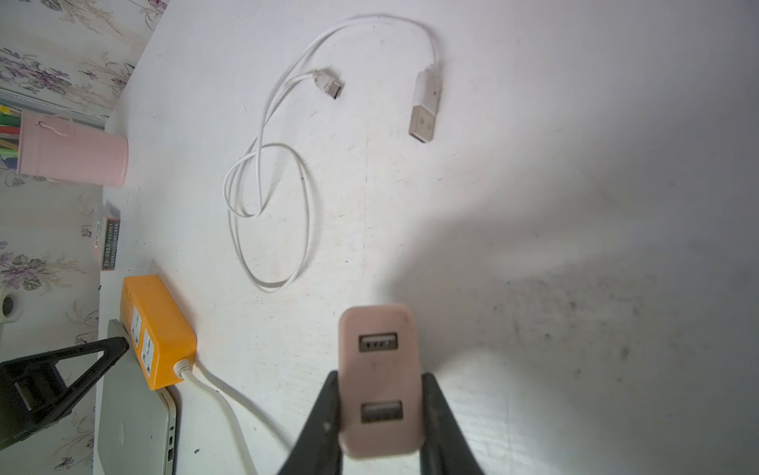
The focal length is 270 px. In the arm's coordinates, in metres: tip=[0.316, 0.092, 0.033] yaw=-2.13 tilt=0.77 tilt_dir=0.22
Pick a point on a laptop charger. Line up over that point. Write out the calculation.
Laptop charger: at (376, 329)
Going straight down, the gripper lands at: (424, 355)
Gap right in the picture ≈ 0.003 m
Gap up in the picture ≈ 0.022 m
Picture right, in the arm's axes = (cos(yaw), sin(yaw)) = (cos(-2.13), sin(-2.13)) = (-0.531, -0.848)
Picture up, in the arm's axes = (-sin(yaw), cos(yaw)) = (0.848, -0.531)
Move = gap right × picture right + gap up × picture up = 0.003 × (-0.531, -0.848) + 0.022 × (0.848, -0.531) = (0.017, -0.014) m
Goal = tip + move = (0.316, 0.092) + (0.017, -0.014) = (0.333, 0.078) m
Distance to move = √(0.017² + (-0.014)²) = 0.022 m
Lined up before moving (within 0.02 m)? 0.022 ≥ 0.02, so no
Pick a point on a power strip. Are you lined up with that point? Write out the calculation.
Power strip: at (160, 329)
Going straight down, the gripper lands at: (424, 355)
Gap right in the picture ≈ -0.272 m
Gap up in the picture ≈ -0.026 m, after correcting for the viewing angle (in raw pixels, the point is above the landing spot)
Picture right, in the arm's axes = (cos(yaw), sin(yaw)) = (cos(-2.13), sin(-2.13)) = (-0.531, -0.848)
Picture up, in the arm's axes = (-sin(yaw), cos(yaw)) = (0.848, -0.531)
Move = gap right × picture right + gap up × picture up = -0.272 × (-0.531, -0.848) + (-0.026) × (0.848, -0.531) = (0.122, 0.244) m
Goal = tip + move = (0.316, 0.092) + (0.122, 0.244) = (0.438, 0.336) m
Distance to move = √(0.122² + 0.244²) = 0.273 m
Lined up (within 0.02 m)? 0.273 ≥ 0.02, so no
